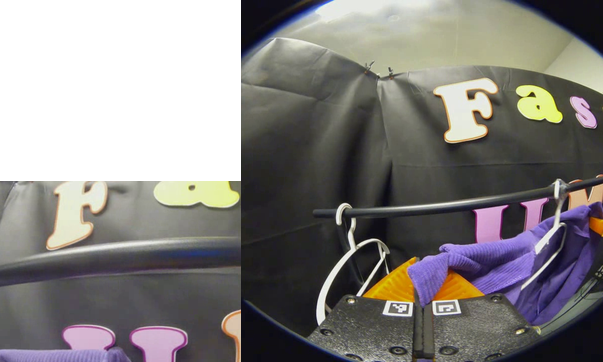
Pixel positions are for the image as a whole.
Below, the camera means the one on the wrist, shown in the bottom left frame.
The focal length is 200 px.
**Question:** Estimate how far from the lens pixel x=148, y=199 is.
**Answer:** 52.8 centimeters

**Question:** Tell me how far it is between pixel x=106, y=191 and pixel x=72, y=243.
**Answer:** 21.2 centimeters

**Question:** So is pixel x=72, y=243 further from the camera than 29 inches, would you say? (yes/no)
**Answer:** No

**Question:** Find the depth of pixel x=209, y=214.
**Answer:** 46.1 centimeters

